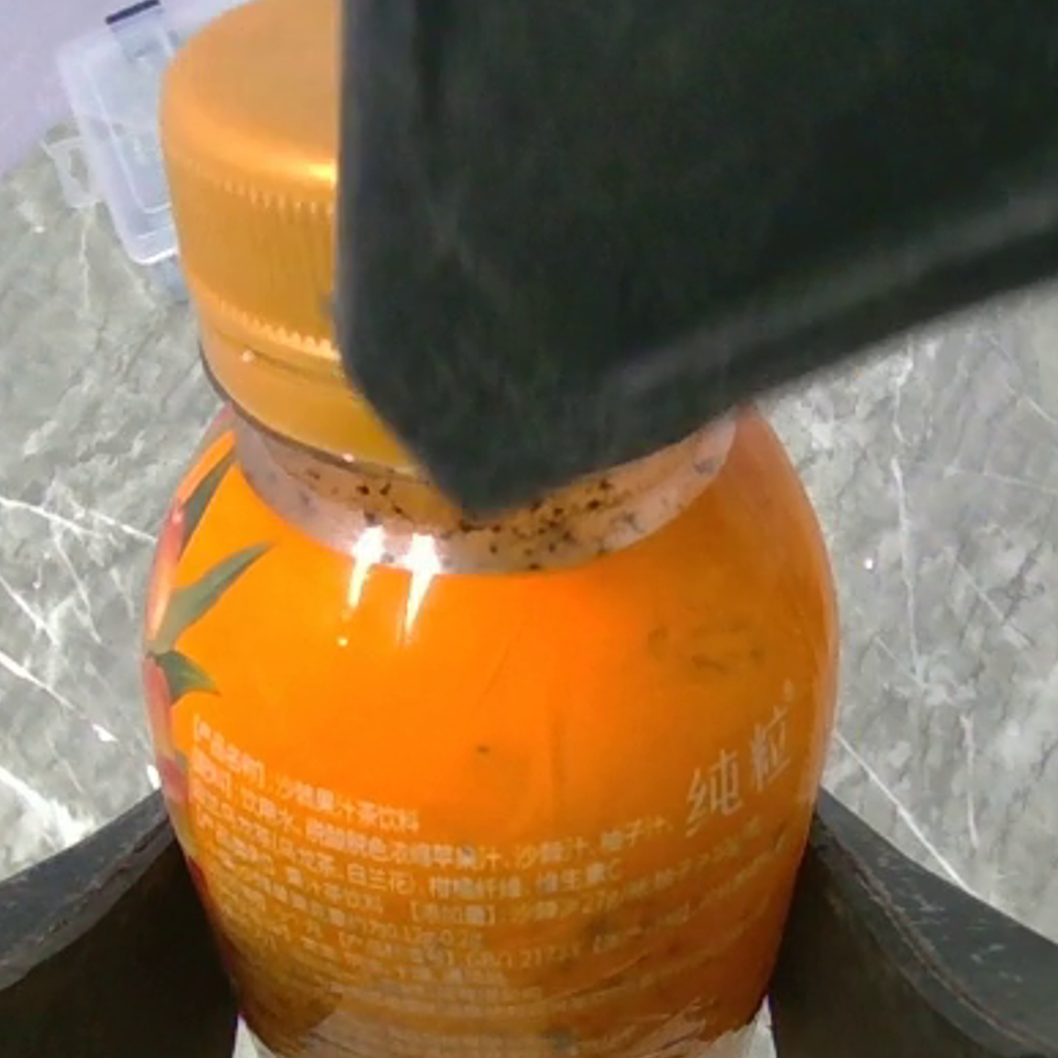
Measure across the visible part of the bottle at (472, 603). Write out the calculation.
Physical size ≈ 5.6 cm
Endpoints: (152, 594), (832, 615)
Size in the image = √((832 - 152)² + (615 - 594)²) = 680 px
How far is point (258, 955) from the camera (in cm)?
10.6
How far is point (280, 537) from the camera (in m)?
0.086
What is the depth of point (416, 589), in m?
0.083
